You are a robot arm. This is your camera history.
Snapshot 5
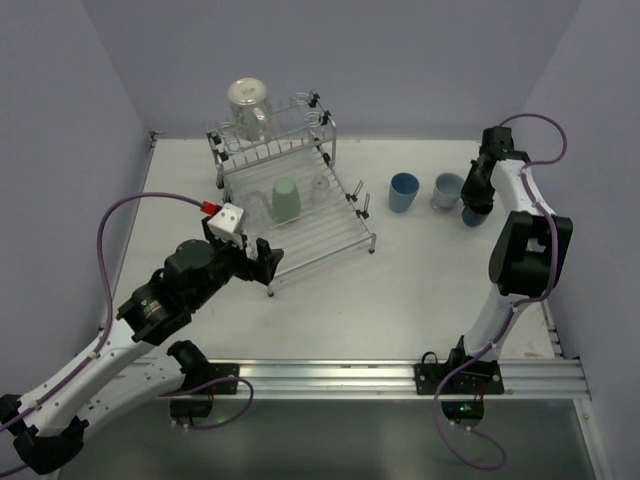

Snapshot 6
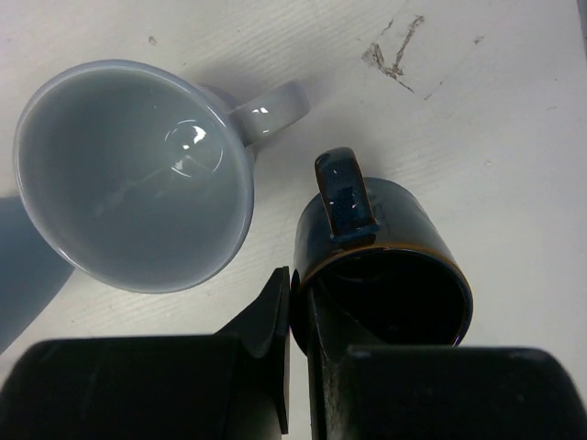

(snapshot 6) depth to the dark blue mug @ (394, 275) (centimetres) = 17.2
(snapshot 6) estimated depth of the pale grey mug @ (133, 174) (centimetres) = 17.1
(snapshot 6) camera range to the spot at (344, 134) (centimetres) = 21.5
